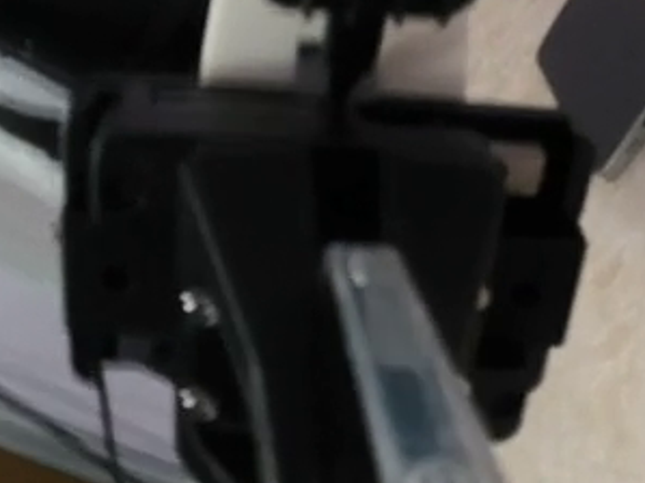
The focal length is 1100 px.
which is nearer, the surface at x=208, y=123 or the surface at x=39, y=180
That would be the surface at x=208, y=123.
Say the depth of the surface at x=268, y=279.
Maybe 6.6in.
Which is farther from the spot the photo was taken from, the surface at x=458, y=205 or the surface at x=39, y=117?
The surface at x=39, y=117 is further.
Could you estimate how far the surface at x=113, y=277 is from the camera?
Roughly 8.4in.
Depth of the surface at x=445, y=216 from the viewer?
Somewhere near 7.1in.
